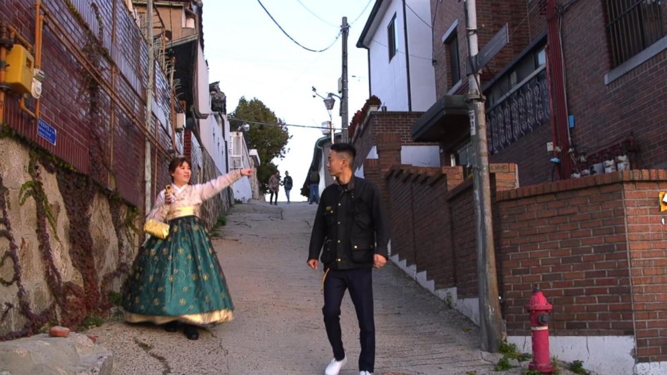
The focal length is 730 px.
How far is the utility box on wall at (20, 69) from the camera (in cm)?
532.0
